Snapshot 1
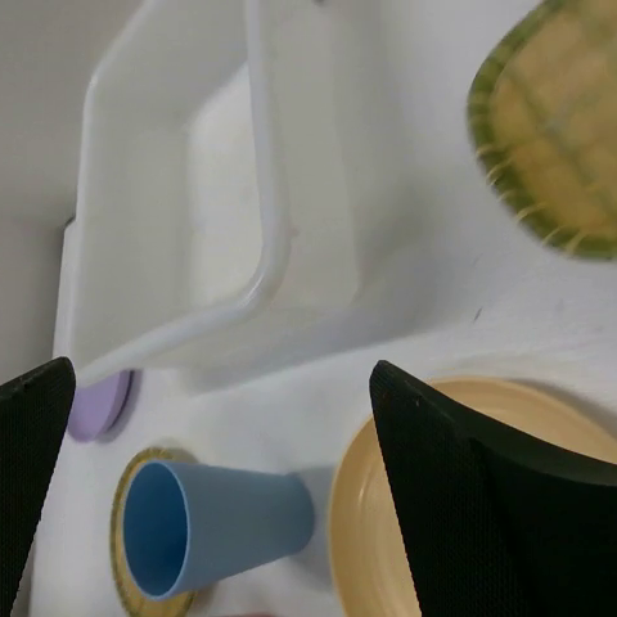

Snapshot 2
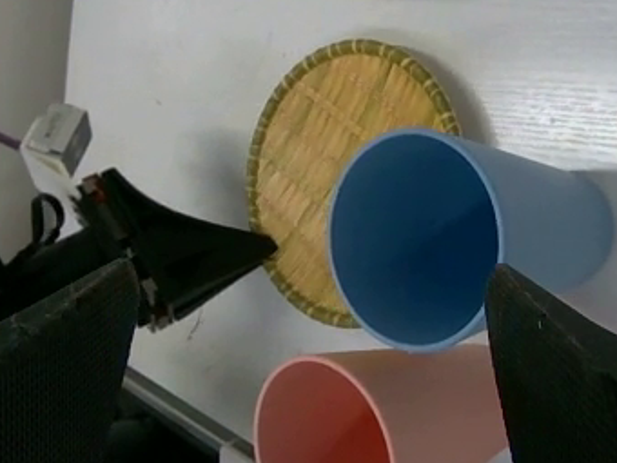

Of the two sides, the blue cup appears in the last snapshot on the right.
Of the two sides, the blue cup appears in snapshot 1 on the left.
